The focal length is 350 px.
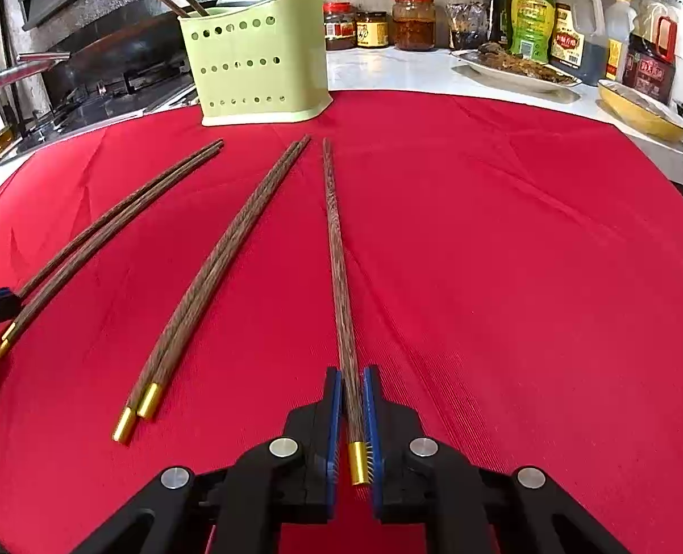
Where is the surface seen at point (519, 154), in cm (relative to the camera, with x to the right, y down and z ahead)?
(15.0, -10.6, 25.9)

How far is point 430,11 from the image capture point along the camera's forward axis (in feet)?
1.821

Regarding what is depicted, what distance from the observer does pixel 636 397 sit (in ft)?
0.362

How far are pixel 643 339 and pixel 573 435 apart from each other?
0.076m

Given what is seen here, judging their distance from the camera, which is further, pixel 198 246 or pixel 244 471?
pixel 198 246

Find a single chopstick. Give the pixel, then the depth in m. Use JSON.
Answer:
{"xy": [339, 257], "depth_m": 0.179}

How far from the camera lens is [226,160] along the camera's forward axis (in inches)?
10.93

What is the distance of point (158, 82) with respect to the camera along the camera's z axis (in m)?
0.579

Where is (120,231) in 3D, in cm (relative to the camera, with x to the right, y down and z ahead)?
(-16.5, -3.5, 22.3)

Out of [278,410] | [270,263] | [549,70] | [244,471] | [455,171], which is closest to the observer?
[244,471]

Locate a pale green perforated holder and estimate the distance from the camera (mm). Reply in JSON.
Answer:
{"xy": [259, 59], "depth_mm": 283}

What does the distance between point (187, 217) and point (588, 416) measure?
256 millimetres

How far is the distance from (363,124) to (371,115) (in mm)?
25

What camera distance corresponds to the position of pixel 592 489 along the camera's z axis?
89 millimetres

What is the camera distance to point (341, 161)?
0.255m

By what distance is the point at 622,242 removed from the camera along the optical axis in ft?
0.589

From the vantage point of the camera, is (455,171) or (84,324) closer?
(84,324)

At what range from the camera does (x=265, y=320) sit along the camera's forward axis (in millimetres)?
158

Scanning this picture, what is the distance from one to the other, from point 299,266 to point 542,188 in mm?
184
